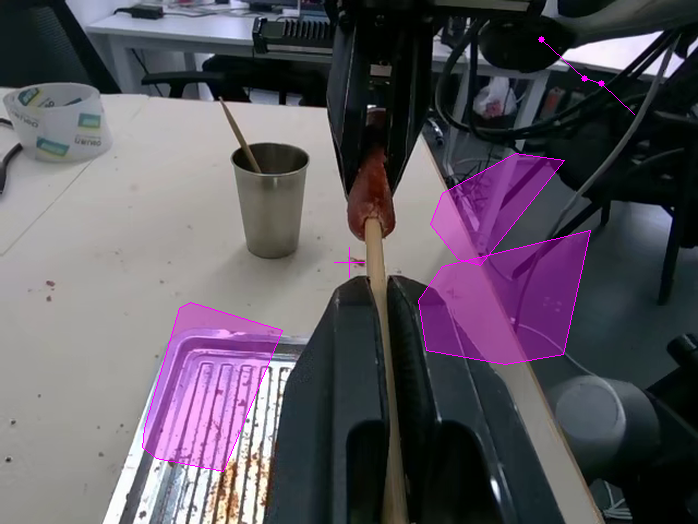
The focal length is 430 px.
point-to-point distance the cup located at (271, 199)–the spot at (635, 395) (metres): 0.370
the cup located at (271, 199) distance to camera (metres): 0.346
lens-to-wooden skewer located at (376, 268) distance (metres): 0.103
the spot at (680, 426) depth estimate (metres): 0.372
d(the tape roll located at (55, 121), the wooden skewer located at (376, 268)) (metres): 0.544
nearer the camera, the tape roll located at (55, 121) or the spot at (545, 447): spot at (545, 447)
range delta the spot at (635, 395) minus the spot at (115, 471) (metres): 0.172
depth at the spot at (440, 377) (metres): 0.063
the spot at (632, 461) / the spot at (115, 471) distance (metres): 0.399
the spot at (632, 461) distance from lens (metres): 0.366
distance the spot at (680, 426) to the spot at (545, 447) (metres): 0.204
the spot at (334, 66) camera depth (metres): 0.153
